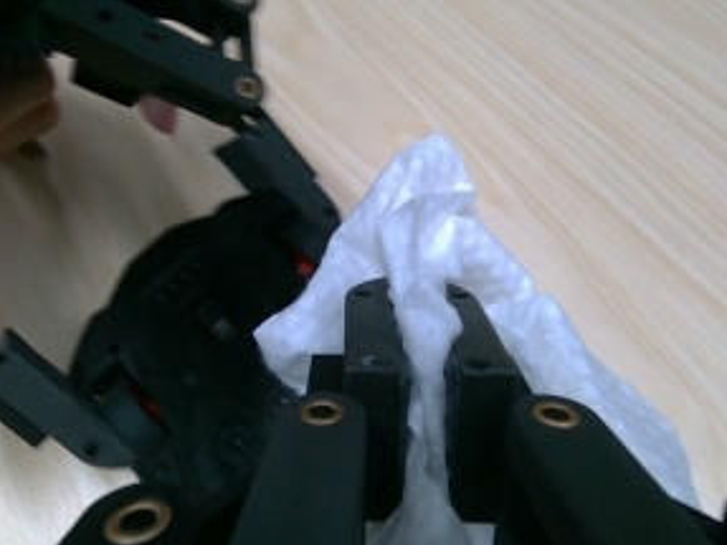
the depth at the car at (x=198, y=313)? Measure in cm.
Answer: That's 12.8 centimeters.
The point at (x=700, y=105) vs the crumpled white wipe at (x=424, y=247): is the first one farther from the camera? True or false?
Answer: True.
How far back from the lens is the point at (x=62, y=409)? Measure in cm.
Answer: 11.3 centimeters or so.
